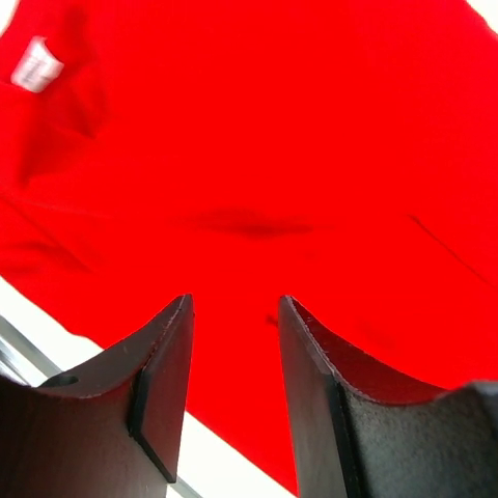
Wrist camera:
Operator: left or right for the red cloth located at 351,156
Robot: The answer is right.
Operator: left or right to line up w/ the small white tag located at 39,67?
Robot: Should be left.
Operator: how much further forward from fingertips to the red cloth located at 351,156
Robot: Close to 93 millimetres.
